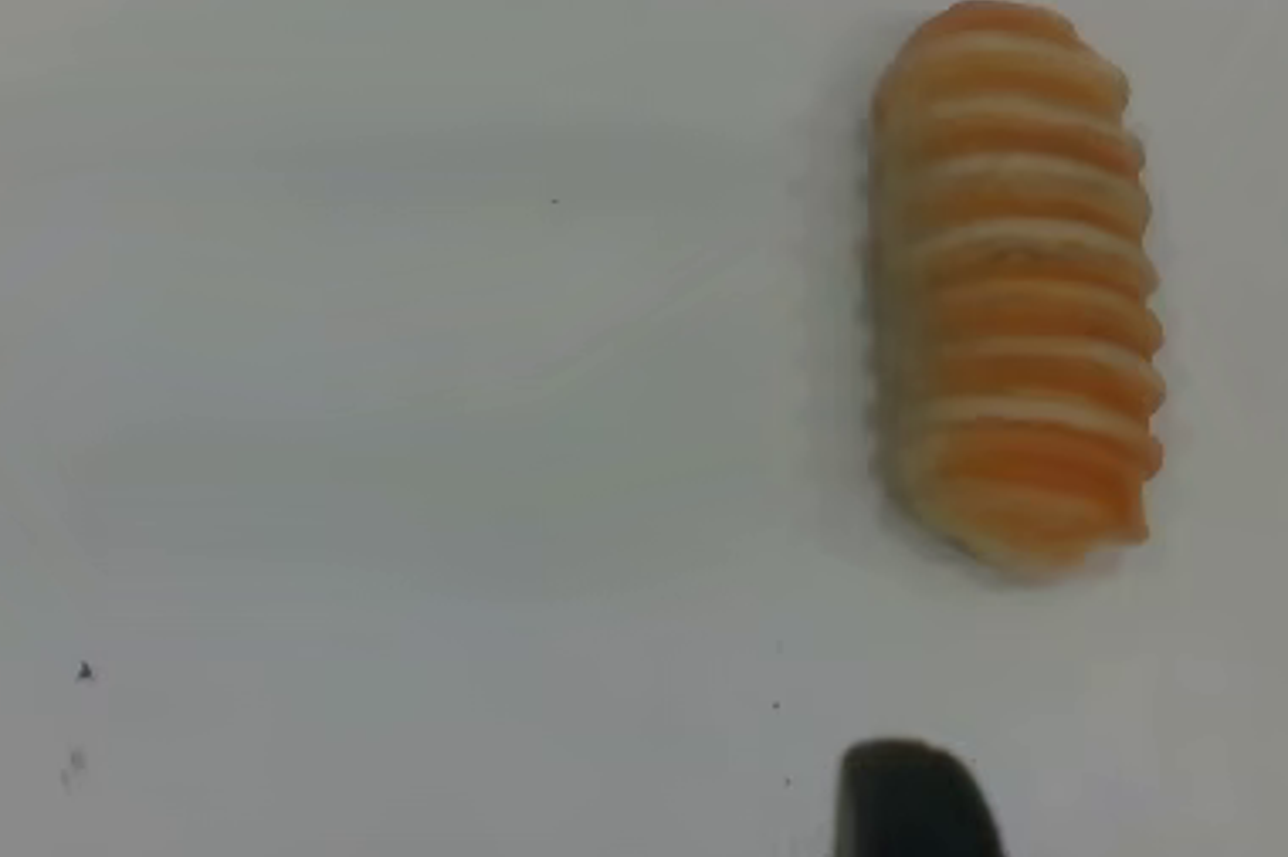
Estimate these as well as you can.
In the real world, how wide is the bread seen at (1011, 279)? 6.6 centimetres
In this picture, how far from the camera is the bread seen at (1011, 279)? 47.1 centimetres
